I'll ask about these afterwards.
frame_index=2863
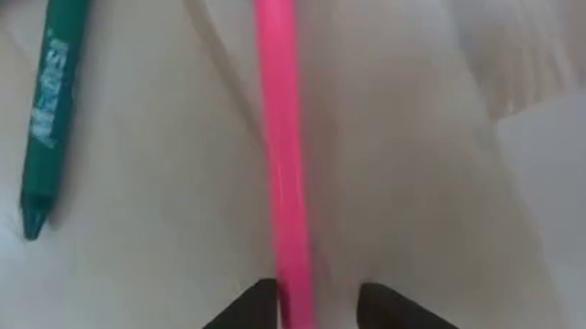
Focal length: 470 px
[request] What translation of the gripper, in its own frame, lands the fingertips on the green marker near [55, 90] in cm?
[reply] Left by 6.0 cm, up by 4.5 cm, forward by 1.1 cm.
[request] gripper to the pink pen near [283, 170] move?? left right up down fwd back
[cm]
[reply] Left by 0.9 cm, up by 3.0 cm, forward by 0.0 cm.
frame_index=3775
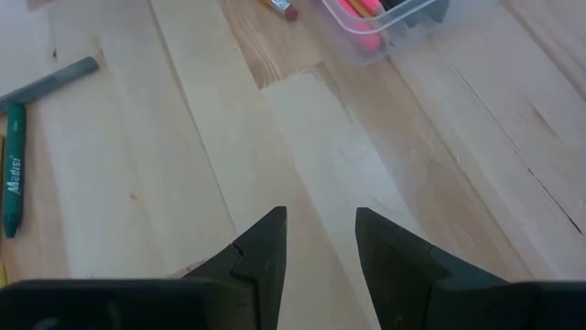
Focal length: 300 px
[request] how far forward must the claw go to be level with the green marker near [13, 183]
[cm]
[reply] ~6.8 cm.
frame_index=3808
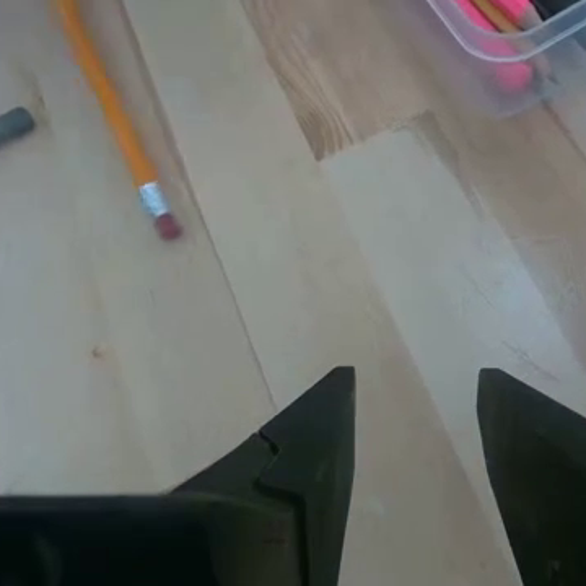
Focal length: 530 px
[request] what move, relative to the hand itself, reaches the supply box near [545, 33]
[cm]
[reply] Right by 4.6 cm, up by 7.6 cm, forward by 9.4 cm.
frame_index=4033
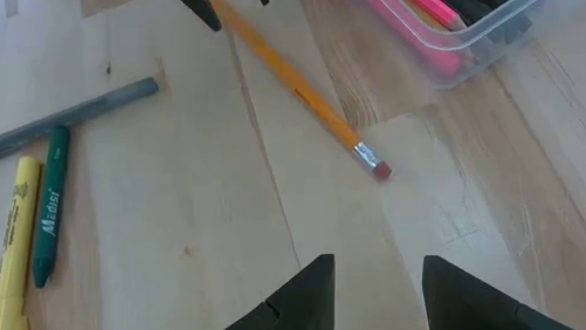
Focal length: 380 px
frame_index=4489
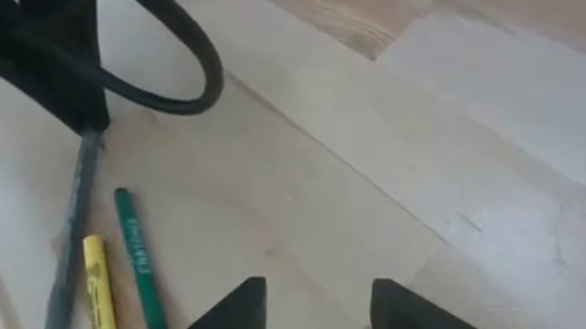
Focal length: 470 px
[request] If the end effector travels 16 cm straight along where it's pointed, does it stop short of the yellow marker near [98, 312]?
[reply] No.
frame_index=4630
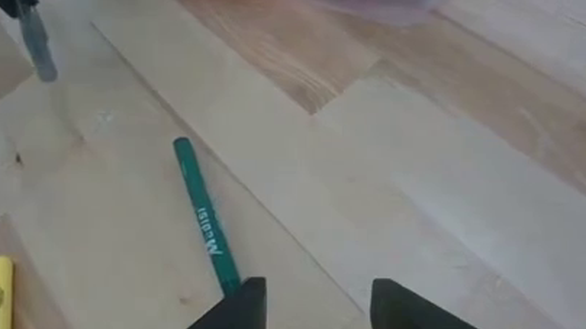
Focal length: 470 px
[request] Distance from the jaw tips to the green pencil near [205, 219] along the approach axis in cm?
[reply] ~9.0 cm.
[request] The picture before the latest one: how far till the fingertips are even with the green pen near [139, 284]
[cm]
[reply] ~9.4 cm.
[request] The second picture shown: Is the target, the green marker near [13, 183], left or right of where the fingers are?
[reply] Left.
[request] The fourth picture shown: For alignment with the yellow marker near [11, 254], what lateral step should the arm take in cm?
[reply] Left by 17.2 cm.
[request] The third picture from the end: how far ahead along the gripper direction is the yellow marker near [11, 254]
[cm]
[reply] ~6.6 cm.
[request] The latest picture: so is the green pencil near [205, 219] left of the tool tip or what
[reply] Yes.
